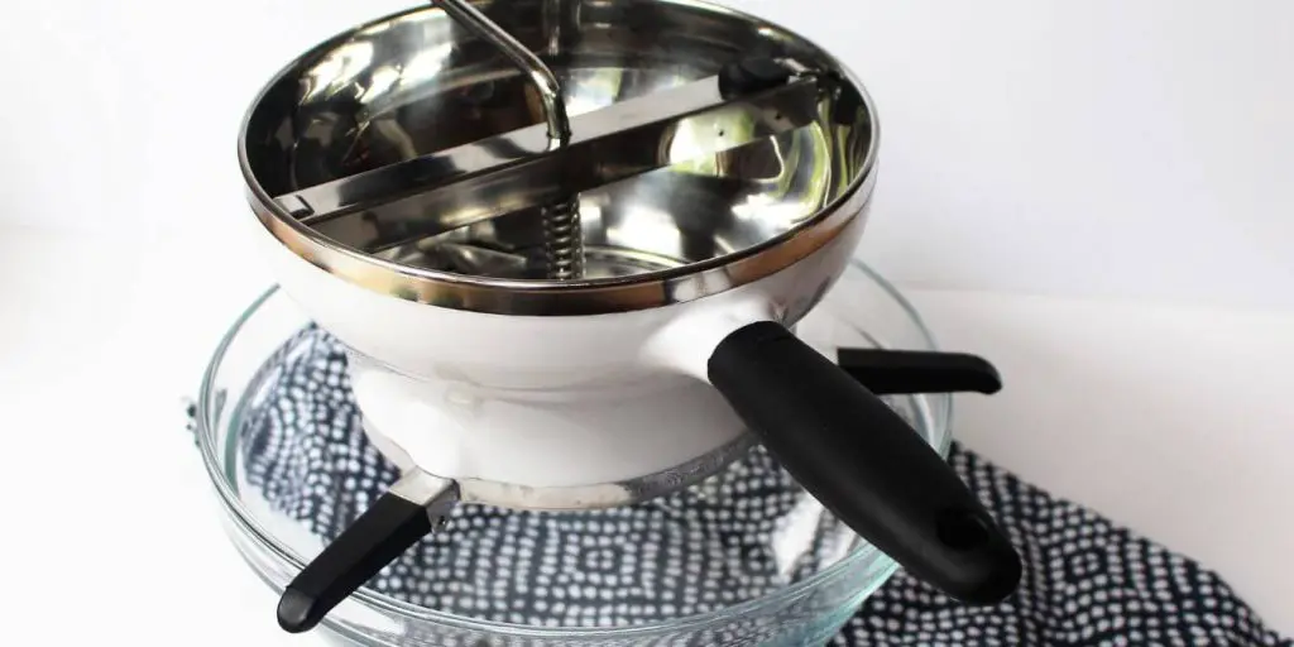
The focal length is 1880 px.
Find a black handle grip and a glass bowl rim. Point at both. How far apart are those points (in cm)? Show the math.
Black handle grip: pixel (863, 463), depth ≈ 53.2 cm
Glass bowl rim: pixel (494, 627), depth ≈ 60.9 cm
Offset in the image plane ≈ 12.5 cm
Depth offset = 60.9 - 53.2 = 7.7 cm
Total distance = √(offset in the image plane² + depth offset²) = √(12.5² + 7.7²) = 14.7 cm
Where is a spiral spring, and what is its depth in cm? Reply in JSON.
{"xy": [562, 239], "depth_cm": 69.0}
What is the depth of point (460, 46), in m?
0.736
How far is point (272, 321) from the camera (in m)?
0.785
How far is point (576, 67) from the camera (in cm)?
75.7
